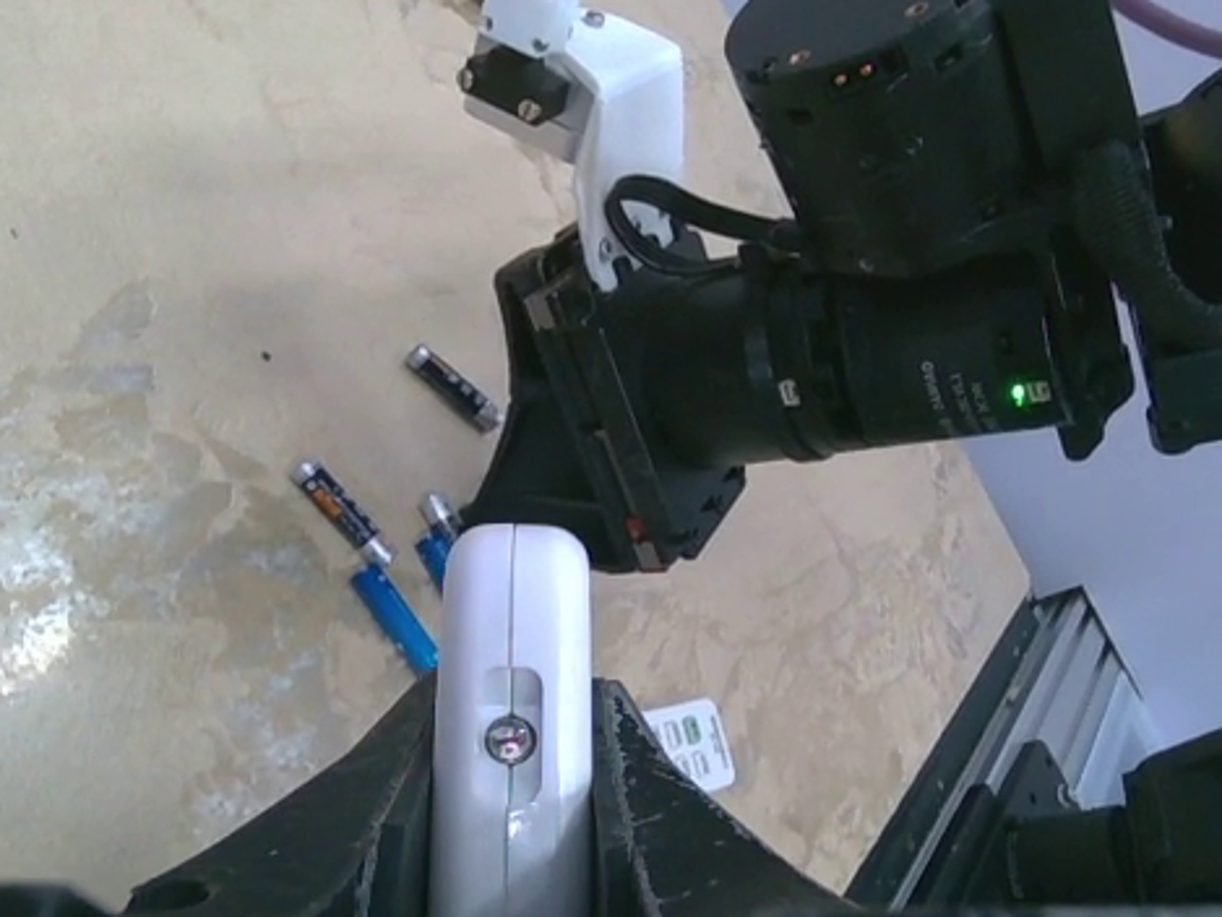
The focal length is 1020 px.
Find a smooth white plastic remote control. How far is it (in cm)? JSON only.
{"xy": [509, 902], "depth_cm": 9.8}
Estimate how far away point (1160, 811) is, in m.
0.462
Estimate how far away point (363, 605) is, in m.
0.330
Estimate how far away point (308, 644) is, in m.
0.311
